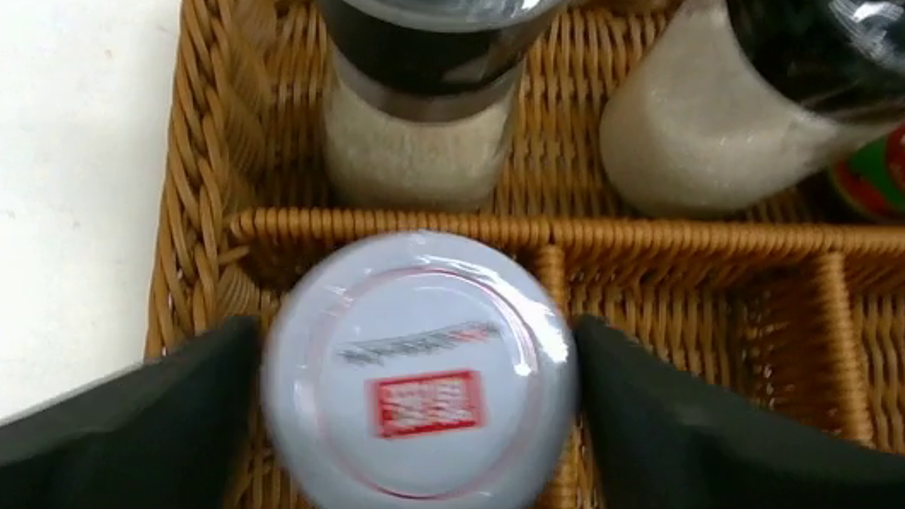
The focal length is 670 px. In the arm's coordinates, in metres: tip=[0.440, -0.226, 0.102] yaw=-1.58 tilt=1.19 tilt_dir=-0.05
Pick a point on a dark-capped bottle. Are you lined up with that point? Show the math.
Dark-capped bottle: at (770, 76)
Spot straight below the gripper: (412, 331)
Gap right in the image ~ 0.085 m
Gap up in the image ~ 0.061 m
Image right, in the arm's axes = (cos(yaw), sin(yaw)) = (cos(-1.58), sin(-1.58)) = (-0.009, -1.000)
Image up, in the arm's axes = (-sin(yaw), cos(yaw)) = (1.000, -0.009)
Move = gap right * image right + gap up * image up = 0.085 * (-0.009, -1.000) + 0.061 * (1.000, -0.009) = (0.060, -0.086) m
Target = tip + move = (0.440, -0.226) + (0.060, -0.086) = (0.500, -0.312) m
Distance to move = sqrt(0.060**2 + (-0.086)**2) = 0.105 m
Lined up (within 0.02 m)? 0.105 >= 0.02, so no
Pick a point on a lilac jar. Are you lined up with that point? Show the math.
Lilac jar: at (415, 409)
Spot straight below the gripper: (412, 331)
Gap right in the image ~ 0.000 m
Gap up in the image ~ -0.018 m
Image right, in the arm's axes = (cos(yaw), sin(yaw)) = (cos(-1.58), sin(-1.58)) = (-0.009, -1.000)
Image up, in the arm's axes = (-sin(yaw), cos(yaw)) = (1.000, -0.009)
Move = gap right * image right + gap up * image up = 0.000 * (-0.009, -1.000) + (-0.018) * (1.000, -0.009) = (-0.018, 0.000) m
Target = tip + move = (0.440, -0.226) + (-0.018, 0.000) = (0.422, -0.226) m
Distance to move = sqrt((-0.018)**2 + 0.000**2) = 0.018 m
Lined up (within 0.02 m)? 0.018 < 0.02, so yes
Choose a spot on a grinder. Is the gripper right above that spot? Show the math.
Grinder: at (429, 26)
Spot straight below the gripper: (412, 331)
Gap right in the image ~ -0.001 m
Gap up in the image ~ 0.042 m
Image right, in the arm's axes = (cos(yaw), sin(yaw)) = (cos(-1.58), sin(-1.58)) = (-0.009, -1.000)
Image up, in the arm's axes = (-sin(yaw), cos(yaw)) = (1.000, -0.009)
Move = gap right * image right + gap up * image up = -0.001 * (-0.009, -1.000) + 0.042 * (1.000, -0.009) = (0.042, 0.001) m
Target = tip + move = (0.440, -0.226) + (0.042, 0.001) = (0.482, -0.225) m
Distance to move = sqrt(0.042**2 + 0.001**2) = 0.042 m
Lined up (within 0.02 m)? 0.042 >= 0.02, so no
